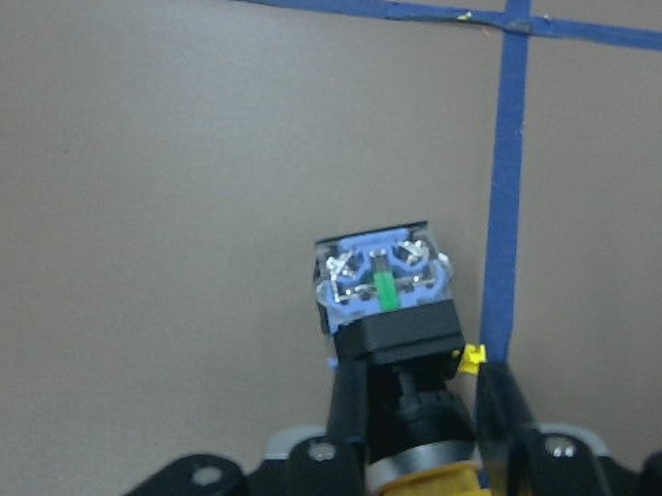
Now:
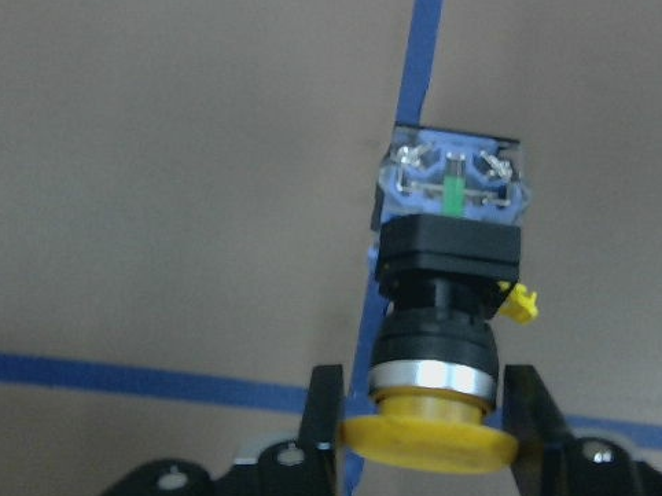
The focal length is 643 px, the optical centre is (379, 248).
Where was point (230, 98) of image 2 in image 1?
[307, 277]
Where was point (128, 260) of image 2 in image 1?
hidden
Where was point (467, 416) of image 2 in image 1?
moved
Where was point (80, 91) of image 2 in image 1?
[154, 278]
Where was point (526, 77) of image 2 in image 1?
[630, 240]
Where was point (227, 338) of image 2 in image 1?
out of view
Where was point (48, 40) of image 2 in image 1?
[129, 231]
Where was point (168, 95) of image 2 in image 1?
[243, 277]
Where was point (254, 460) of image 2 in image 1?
on the gripper
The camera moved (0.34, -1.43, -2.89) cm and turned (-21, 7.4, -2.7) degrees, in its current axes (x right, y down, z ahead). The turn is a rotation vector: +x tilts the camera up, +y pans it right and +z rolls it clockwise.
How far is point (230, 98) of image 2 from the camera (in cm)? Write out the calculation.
Same point in image 1: (307, 277)
Lens distortion: small
With the camera's turn undone = (307, 277) rotated by (21, -7.4, 2.7) degrees = (218, 25)
Parallax in y = 25 - 98 = -73 px
Pixels from centre = 25 - 248 = -223 px
Depth = (focal length · move down - pixels from centre · move ahead) / parallax = (643 · (-1.43) - (-223) · (-2.89)) / (-73) = (-919.49 - 644.47) / (-73) = -1563.96 / (-73) = 21.4 cm
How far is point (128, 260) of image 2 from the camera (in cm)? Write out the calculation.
Same point in image 1: hidden, so can't triangulate
Depth ≈ 20.9 cm
